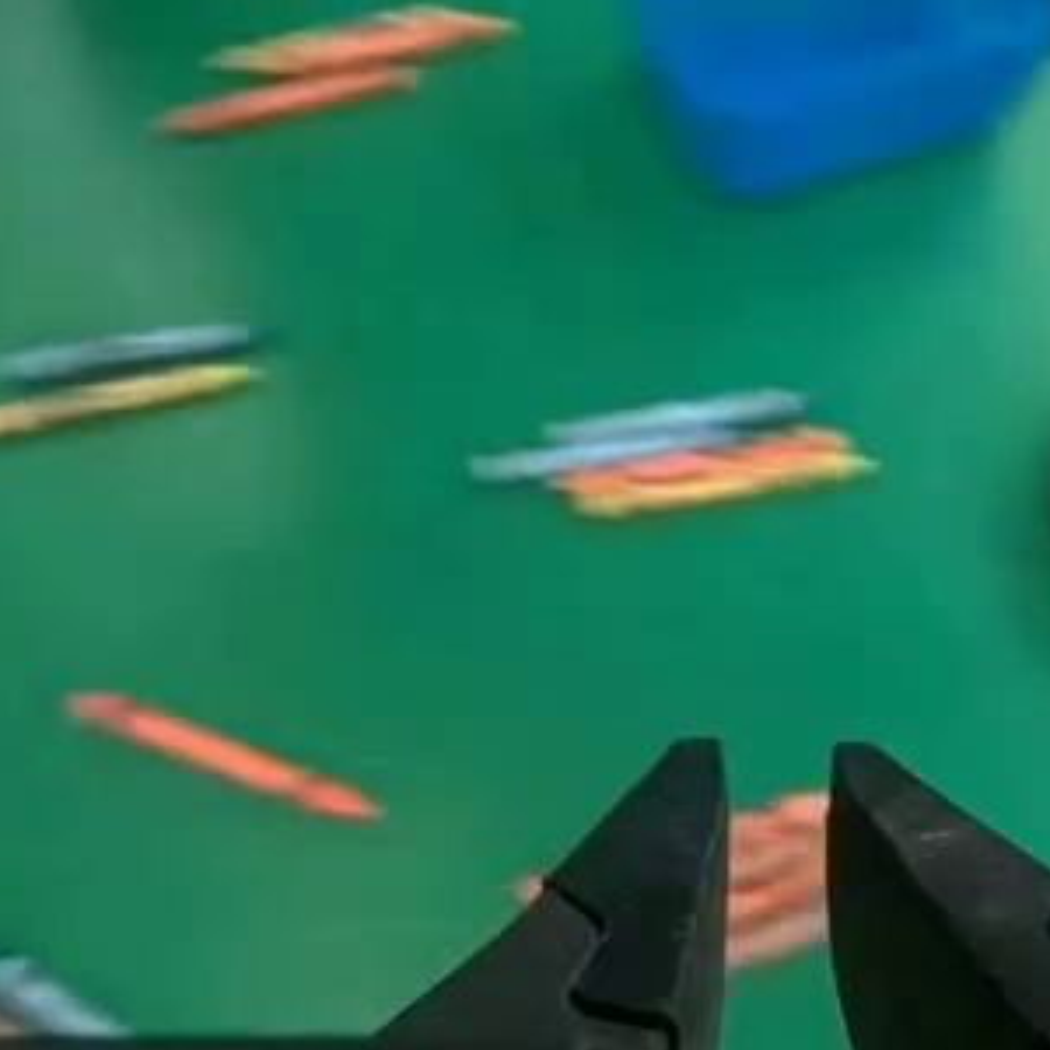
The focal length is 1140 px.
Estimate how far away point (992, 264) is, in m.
0.421
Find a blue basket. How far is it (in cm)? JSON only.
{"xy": [911, 61], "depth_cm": 39.0}
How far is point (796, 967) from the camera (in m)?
0.312
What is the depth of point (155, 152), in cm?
43.2
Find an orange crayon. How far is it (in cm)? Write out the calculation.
Pixel: (148, 726)
Edges: (71, 698), (375, 815)
Apparent span = √((375 − 71)² + (815 − 698)²) = 326 px
True span ≈ 10.0 cm
Distance from the camera = focal length × true span ÷ apparent span = 1140 × 10.0 ÷ 326 = 35.0 cm
